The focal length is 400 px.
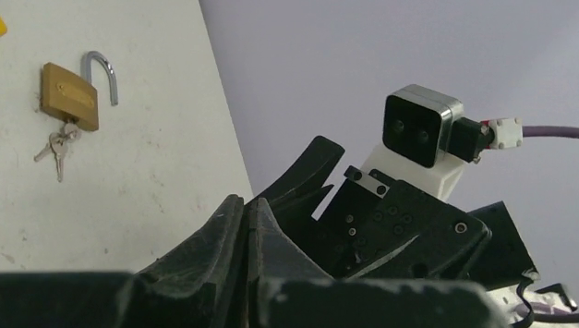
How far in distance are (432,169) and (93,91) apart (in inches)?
14.13

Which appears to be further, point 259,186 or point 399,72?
point 259,186

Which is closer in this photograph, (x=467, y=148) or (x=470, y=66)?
(x=467, y=148)

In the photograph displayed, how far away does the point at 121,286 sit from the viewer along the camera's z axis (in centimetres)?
3.6

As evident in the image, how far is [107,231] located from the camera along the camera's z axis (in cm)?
40.6

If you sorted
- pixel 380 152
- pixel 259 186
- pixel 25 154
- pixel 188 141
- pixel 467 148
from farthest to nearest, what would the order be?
1. pixel 259 186
2. pixel 188 141
3. pixel 25 154
4. pixel 380 152
5. pixel 467 148

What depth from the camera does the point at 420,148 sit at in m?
0.25

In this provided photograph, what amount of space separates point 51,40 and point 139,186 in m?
0.19

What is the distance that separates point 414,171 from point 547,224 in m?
0.71

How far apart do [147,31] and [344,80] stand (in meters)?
0.43

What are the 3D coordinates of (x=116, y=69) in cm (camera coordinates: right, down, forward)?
(-22.5, -12.3, 50.5)

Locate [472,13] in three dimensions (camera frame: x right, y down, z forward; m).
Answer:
(0.369, -0.304, 0.824)

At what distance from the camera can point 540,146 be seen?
0.82m

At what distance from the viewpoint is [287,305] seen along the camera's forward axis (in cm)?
3.2

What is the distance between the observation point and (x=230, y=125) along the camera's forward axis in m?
0.85

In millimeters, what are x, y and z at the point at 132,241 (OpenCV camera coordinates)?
(-176, 87, 438)

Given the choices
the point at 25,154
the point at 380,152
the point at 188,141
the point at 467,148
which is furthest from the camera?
the point at 188,141

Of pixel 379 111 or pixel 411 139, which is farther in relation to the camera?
pixel 379 111

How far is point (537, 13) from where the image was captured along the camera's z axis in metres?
0.80

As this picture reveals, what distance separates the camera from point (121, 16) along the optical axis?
0.55 m

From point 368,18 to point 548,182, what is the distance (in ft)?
1.60

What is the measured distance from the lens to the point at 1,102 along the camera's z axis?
323 millimetres

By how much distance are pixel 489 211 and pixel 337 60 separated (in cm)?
65.0
